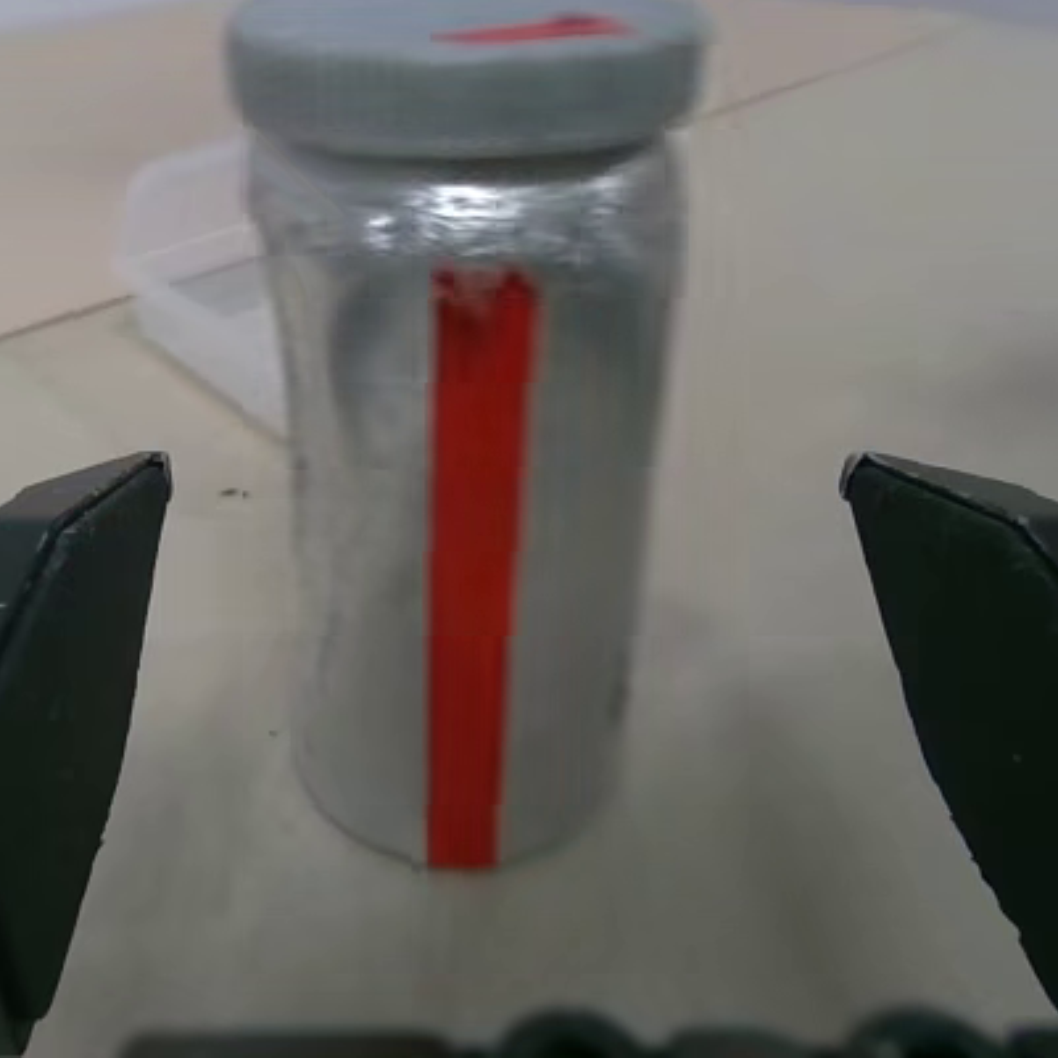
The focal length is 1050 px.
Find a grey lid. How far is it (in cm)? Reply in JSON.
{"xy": [397, 62], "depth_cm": 8.9}
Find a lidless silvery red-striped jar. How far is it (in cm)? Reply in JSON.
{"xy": [468, 201], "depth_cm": 9.4}
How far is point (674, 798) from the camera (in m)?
0.154
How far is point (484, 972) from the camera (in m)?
0.133
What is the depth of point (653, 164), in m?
0.101
